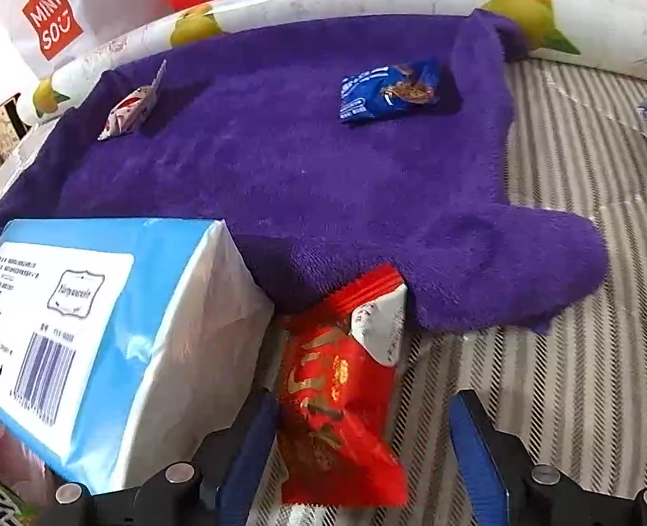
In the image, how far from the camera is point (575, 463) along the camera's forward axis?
98mm

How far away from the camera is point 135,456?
3.17 inches

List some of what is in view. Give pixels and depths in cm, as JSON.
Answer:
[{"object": "red snack packet", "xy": [337, 404], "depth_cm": 9.8}, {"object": "blue wrapped biscuit", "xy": [389, 88], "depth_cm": 20.2}, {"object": "blue tissue pack", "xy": [102, 324], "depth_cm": 9.9}, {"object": "pink-and-white sweet", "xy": [128, 107], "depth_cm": 26.0}, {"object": "purple towel", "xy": [292, 169], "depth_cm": 20.1}, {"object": "striped bed cover", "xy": [628, 230], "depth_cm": 14.1}]

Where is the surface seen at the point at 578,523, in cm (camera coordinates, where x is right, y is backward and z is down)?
(4.7, -5.0, 4.8)

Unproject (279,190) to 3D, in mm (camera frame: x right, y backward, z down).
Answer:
(-22, -194, -36)

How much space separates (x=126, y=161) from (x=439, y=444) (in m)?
0.267

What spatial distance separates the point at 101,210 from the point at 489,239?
0.763ft

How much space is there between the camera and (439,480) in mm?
109

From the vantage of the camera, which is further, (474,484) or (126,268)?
(126,268)

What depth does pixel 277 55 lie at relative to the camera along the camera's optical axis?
0.265 meters

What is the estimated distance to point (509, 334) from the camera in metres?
0.130

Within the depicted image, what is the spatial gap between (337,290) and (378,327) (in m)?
0.020

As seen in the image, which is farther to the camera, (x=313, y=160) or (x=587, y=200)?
(x=313, y=160)

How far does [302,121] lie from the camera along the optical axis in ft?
0.737

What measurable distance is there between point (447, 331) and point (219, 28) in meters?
0.281

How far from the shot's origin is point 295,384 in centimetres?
11.0

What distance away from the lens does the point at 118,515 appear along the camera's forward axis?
0.201 feet

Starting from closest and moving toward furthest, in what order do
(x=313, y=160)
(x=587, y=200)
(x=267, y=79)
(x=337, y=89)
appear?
(x=587, y=200) < (x=313, y=160) < (x=337, y=89) < (x=267, y=79)
